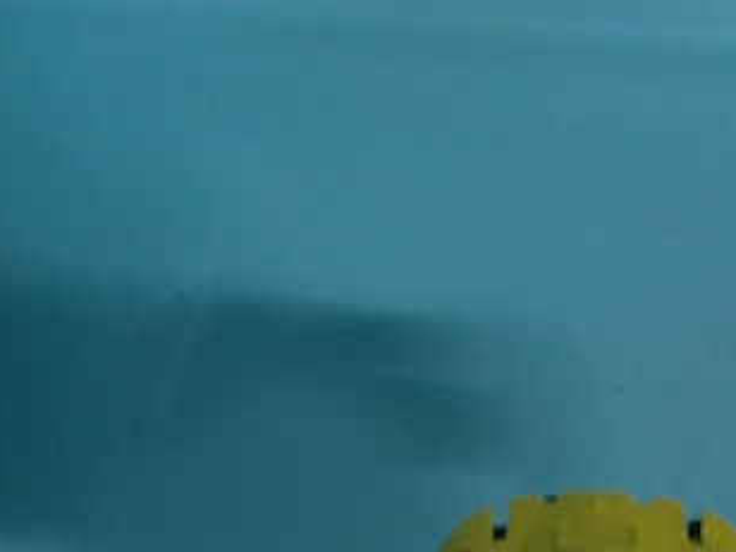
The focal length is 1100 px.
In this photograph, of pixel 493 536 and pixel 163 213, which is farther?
pixel 163 213

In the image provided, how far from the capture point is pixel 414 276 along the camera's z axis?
0.645 ft

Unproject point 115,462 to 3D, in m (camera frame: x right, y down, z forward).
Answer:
(-0.047, 0.035, 0.215)

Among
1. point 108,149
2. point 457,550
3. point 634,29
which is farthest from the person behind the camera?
point 108,149

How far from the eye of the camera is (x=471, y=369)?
199 mm

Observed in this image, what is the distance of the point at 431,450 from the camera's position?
0.203m

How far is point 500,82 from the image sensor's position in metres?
0.186

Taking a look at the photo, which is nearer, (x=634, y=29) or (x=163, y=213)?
(x=634, y=29)

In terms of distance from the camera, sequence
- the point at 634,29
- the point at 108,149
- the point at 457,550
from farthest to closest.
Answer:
the point at 108,149, the point at 634,29, the point at 457,550

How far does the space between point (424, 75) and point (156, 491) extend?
0.093m

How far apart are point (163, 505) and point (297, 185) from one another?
0.067 m

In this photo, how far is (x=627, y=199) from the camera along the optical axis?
7.35 inches

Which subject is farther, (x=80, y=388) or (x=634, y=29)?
(x=80, y=388)

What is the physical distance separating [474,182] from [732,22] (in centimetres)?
5.1

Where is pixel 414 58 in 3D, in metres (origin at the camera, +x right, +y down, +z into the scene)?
(0.008, -0.037, 0.188)

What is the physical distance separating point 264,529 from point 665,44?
11.5 centimetres

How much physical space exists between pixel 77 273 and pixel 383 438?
0.063 meters

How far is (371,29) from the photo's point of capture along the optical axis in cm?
18.8

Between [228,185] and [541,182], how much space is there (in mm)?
55

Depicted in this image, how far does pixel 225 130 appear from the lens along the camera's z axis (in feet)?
0.645

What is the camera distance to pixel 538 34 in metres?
0.183

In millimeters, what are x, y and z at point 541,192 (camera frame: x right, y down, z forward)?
(30, -14, 189)

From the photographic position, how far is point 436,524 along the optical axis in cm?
20.7
